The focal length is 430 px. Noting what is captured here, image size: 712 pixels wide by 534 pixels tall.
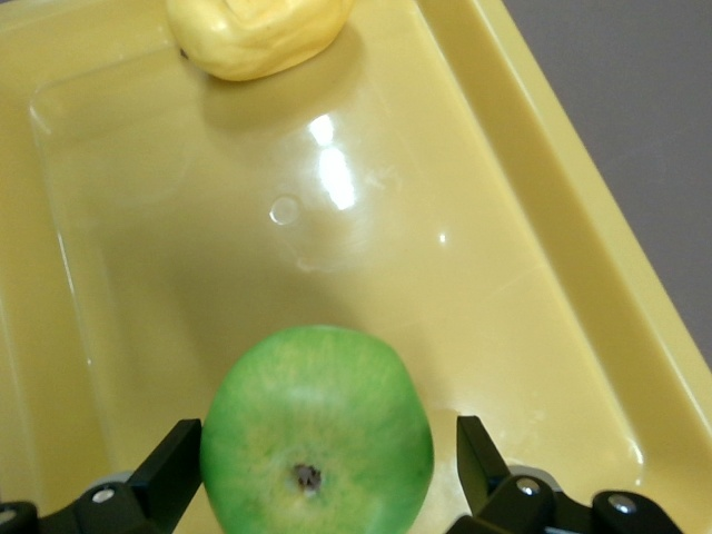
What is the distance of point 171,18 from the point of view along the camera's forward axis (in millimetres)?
192

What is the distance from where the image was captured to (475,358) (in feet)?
0.62

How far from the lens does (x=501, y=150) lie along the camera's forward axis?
8.39 inches

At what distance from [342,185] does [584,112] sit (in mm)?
134

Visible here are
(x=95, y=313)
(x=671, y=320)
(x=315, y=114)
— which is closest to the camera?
(x=671, y=320)

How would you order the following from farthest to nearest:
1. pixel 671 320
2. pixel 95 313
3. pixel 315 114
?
pixel 315 114, pixel 95 313, pixel 671 320

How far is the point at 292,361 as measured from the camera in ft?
0.42

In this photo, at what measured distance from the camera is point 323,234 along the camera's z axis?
20.3 centimetres

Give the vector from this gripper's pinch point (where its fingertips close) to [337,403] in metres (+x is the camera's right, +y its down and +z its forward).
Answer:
(0.005, -0.022, -0.042)

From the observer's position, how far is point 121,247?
7.90 inches

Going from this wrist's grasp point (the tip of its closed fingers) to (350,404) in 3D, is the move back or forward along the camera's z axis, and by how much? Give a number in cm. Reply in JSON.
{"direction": "back", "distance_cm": 4.1}

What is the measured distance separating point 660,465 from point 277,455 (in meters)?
0.16

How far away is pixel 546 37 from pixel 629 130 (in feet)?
0.22

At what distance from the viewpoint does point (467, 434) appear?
13.3 centimetres

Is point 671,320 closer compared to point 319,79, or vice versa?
point 671,320

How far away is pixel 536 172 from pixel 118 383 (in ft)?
0.69

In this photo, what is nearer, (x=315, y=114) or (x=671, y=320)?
(x=671, y=320)

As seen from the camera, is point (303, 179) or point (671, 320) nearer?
point (671, 320)

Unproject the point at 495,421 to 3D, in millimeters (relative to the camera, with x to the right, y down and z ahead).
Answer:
(59, 65, 184)

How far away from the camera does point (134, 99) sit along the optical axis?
0.22 meters

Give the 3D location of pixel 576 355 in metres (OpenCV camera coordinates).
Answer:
(0.098, 0.039, 0.191)

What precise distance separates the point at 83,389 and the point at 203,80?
0.522 feet

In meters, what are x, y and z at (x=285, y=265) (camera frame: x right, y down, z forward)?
(-0.034, -0.002, 0.200)

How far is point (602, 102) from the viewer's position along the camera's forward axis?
0.740 feet

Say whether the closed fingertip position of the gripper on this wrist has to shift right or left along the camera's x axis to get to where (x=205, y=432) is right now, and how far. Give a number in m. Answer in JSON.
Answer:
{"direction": "left", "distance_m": 0.036}

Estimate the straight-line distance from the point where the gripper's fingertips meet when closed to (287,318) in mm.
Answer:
52

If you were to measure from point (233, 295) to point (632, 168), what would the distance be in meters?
0.21
